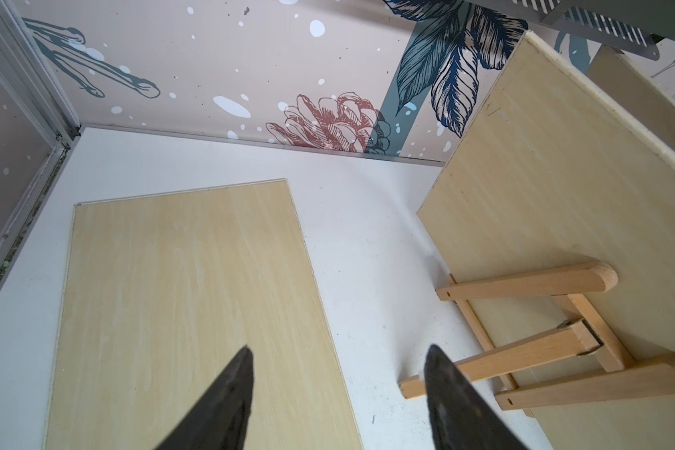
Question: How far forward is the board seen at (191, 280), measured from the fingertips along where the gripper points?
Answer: 8.7in or so.

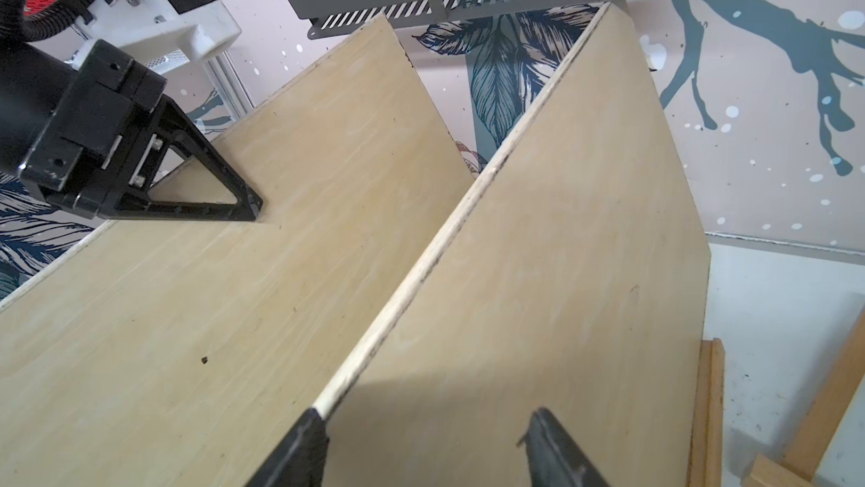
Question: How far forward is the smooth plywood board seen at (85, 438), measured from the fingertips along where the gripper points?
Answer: 2.3in or so.

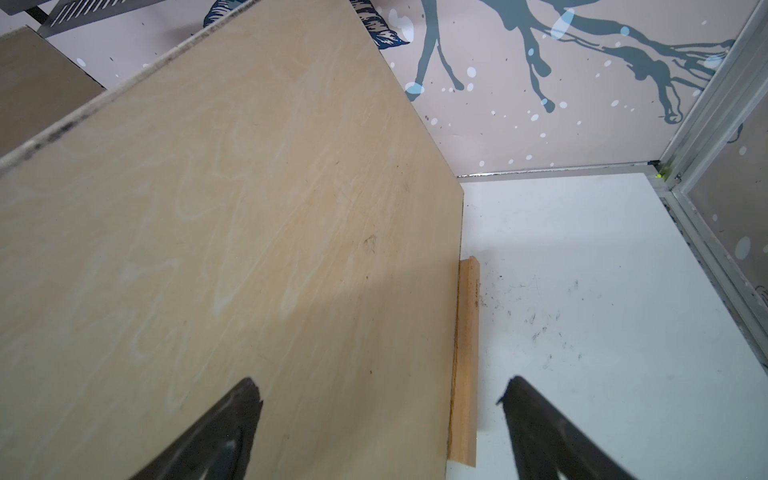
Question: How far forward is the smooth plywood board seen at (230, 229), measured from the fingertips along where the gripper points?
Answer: 2.1in or so.

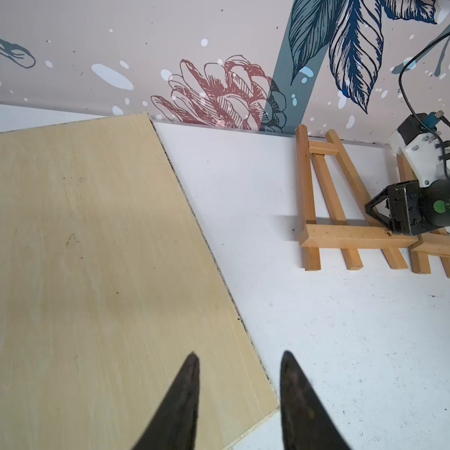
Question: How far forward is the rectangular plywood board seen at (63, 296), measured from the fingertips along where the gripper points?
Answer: 5.8in or so.

